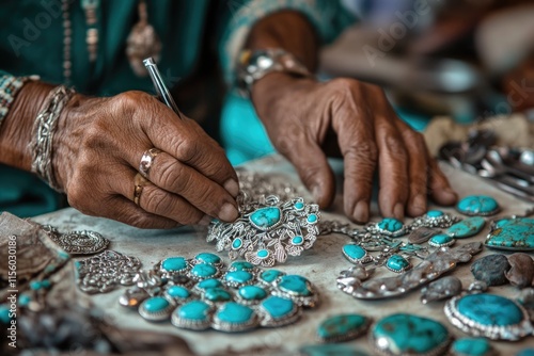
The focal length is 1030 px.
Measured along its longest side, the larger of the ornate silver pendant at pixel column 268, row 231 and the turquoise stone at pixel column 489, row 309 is the ornate silver pendant.
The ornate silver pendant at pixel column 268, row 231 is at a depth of 65.5 centimetres.
